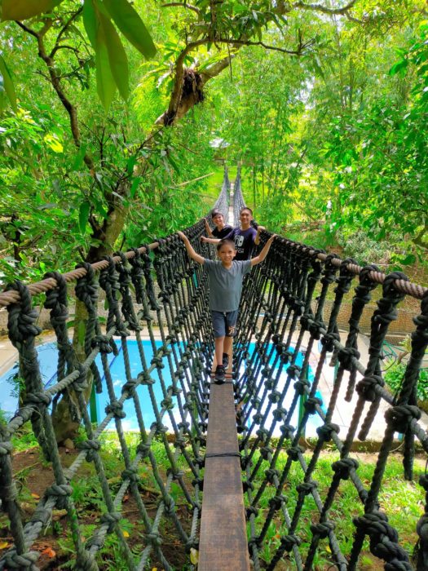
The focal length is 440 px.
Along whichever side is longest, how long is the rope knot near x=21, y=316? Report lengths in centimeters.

18

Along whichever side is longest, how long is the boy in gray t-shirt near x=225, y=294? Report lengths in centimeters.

120

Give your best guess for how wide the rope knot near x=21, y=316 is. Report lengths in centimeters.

9

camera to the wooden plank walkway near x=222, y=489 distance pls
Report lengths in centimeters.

233

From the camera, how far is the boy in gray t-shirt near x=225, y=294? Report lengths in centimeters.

358

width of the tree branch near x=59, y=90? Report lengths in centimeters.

6

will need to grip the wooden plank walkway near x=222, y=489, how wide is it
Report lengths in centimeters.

18

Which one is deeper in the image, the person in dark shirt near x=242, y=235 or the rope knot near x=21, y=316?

person in dark shirt

